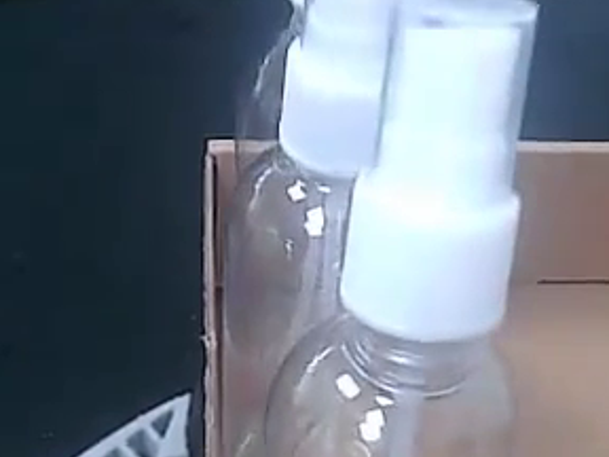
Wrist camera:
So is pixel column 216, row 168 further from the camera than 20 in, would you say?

No.

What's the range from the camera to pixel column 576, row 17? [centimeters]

45.4 cm.

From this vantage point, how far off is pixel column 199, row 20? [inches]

16.4 in.

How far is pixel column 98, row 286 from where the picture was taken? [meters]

0.286 m.

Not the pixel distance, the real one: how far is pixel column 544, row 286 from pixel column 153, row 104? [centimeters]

16.1 cm.

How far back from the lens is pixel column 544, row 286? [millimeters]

300 mm.

